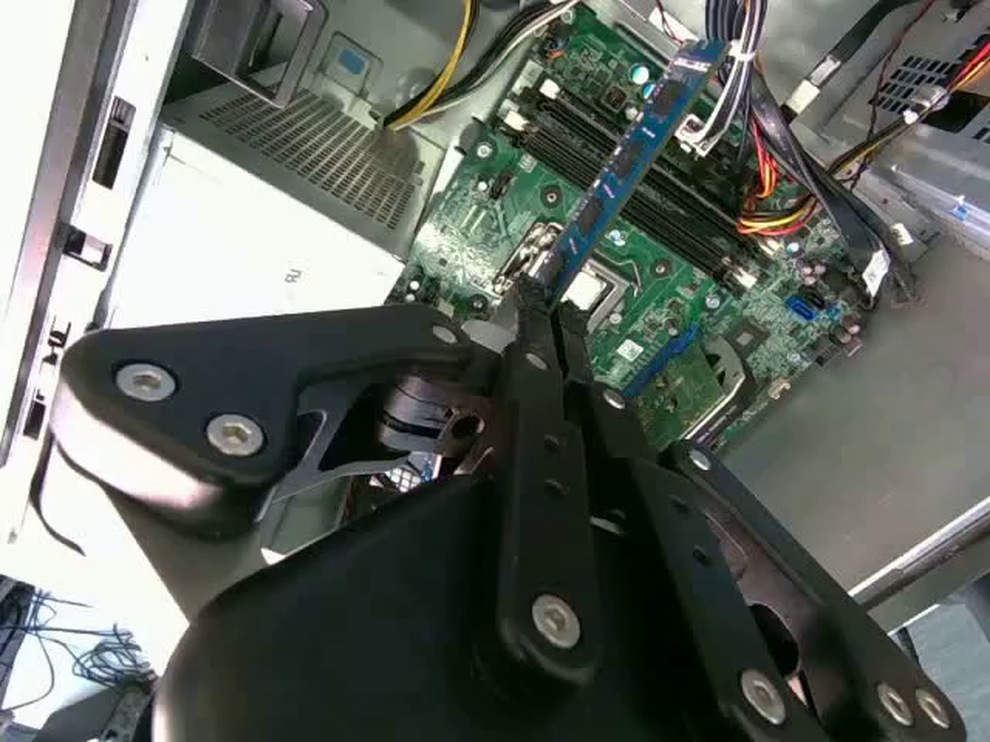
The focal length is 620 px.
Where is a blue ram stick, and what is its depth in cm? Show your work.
Location: (696, 62)
Edges: (549, 286), (709, 42)
Size in pixels = sqrt((709 - 549)^2 + (286 - 42)^2) = 292 px
Physical size ≈ 7.4 cm
Depth = focal length * physical size / size in pixels = 620 * 7.4 / 292 = 15.7 cm
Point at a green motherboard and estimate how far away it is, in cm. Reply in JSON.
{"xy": [644, 292], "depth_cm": 35.2}
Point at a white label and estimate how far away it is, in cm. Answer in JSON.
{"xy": [877, 266], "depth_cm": 26.1}
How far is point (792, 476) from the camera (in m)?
0.35
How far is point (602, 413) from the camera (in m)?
0.12
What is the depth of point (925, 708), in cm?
8.0
